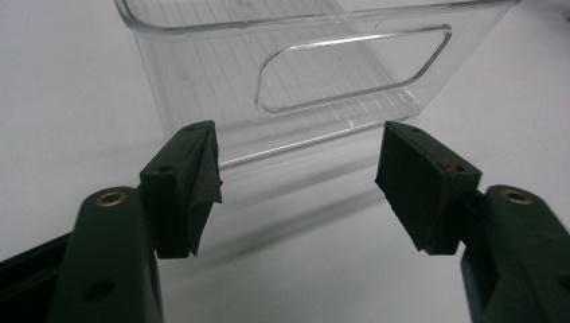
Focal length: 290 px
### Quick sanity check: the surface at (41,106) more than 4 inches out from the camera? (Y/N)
Y

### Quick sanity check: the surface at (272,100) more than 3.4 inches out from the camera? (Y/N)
Y

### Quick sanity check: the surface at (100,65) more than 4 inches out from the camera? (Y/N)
Y

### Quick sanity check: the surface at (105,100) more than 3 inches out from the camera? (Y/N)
Y

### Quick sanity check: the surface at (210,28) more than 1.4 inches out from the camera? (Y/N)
Y

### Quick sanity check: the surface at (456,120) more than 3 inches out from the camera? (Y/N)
Y

